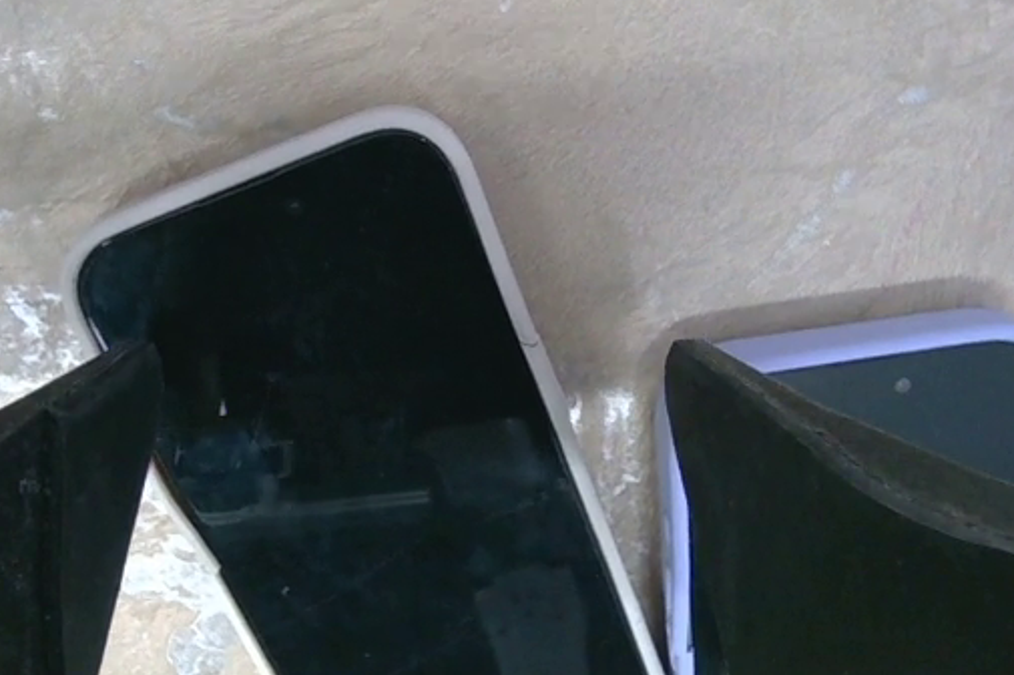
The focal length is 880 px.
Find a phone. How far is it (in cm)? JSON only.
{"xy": [372, 473], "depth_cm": 16.3}
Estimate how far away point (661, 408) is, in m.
0.171
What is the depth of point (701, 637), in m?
0.178
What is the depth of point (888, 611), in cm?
7.9
